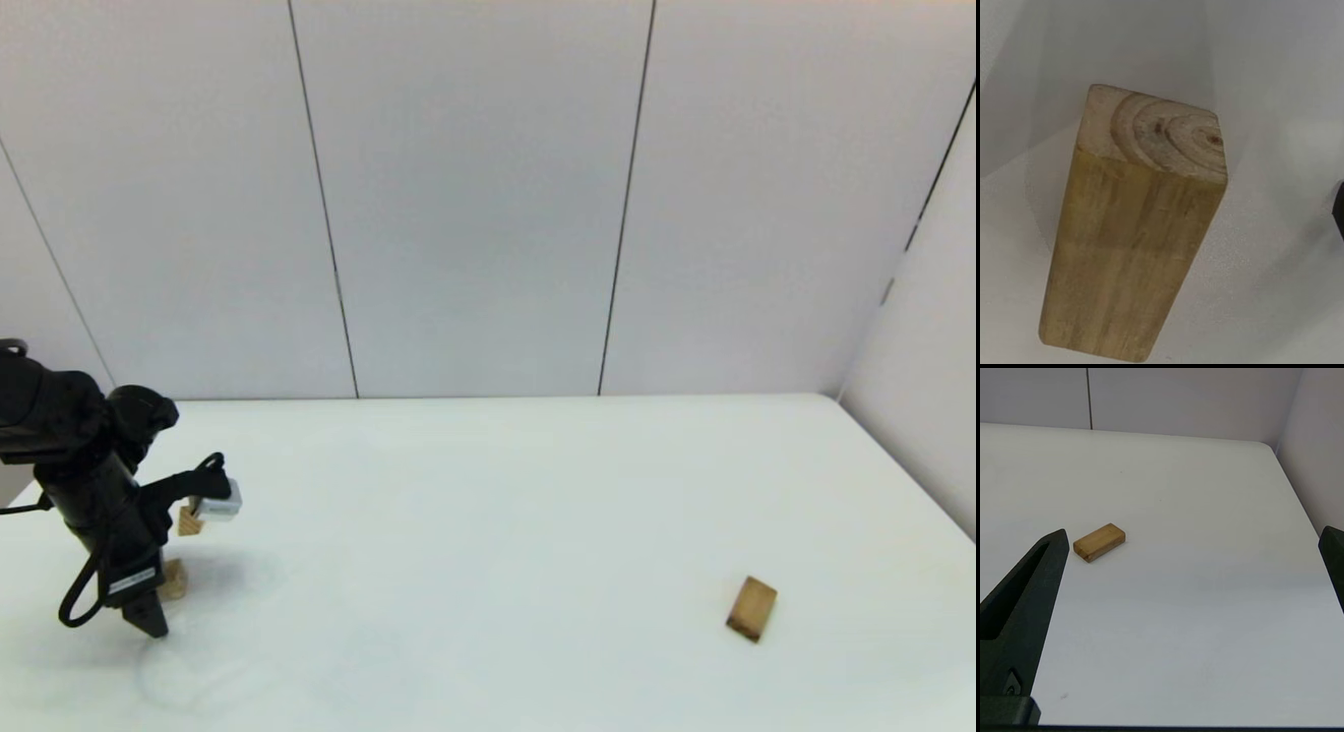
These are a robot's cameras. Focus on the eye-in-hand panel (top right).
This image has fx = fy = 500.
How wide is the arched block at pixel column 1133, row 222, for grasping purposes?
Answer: 2.9 centimeters or so.
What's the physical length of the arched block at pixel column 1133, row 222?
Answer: My estimate is 6.5 centimeters.
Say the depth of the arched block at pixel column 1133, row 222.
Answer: Around 10.0 centimeters.
